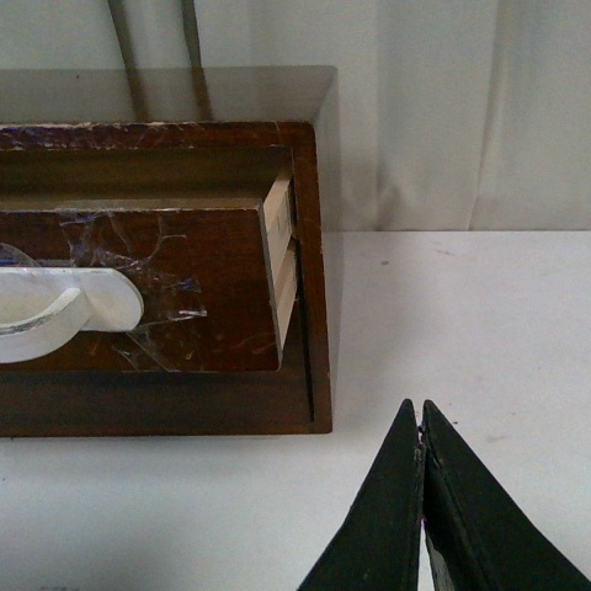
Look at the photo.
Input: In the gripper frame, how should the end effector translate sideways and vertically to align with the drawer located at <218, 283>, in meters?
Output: 0.068 meters to the left, 0.024 meters down
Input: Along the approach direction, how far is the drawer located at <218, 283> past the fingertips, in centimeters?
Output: About 10.0 centimeters
